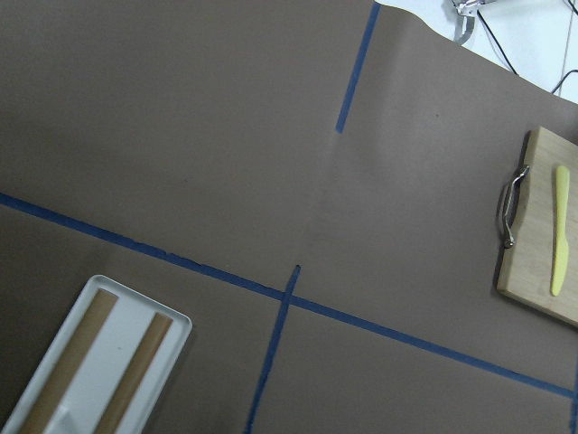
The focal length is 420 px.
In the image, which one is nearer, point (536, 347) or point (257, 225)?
point (257, 225)

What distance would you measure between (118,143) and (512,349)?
517 mm

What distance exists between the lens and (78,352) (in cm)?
39.2

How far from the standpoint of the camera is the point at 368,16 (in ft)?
1.773

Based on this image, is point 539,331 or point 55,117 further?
point 539,331

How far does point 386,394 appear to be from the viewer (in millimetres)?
465

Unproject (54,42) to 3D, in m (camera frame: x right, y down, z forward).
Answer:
(-0.242, -0.182, 0.431)

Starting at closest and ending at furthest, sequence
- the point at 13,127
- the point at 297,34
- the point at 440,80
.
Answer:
the point at 13,127, the point at 297,34, the point at 440,80

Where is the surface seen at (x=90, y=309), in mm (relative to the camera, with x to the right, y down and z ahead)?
(-190, 86, 401)

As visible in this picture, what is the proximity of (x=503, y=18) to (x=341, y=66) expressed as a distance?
1.302ft

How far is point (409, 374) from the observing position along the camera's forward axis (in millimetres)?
476

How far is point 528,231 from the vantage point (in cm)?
53.4

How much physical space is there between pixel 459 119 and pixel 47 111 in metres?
0.484

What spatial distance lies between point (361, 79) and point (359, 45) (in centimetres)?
4.5

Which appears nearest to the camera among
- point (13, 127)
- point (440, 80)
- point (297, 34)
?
point (13, 127)

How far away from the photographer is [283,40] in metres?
0.503

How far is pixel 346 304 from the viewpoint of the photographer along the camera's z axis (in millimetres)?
470

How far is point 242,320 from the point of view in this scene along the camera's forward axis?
43.7 centimetres

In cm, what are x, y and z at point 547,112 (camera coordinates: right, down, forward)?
(36.7, -15.2, 59.6)

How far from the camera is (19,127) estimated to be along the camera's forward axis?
1.346ft

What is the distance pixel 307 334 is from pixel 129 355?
180mm

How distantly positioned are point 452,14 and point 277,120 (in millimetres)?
411
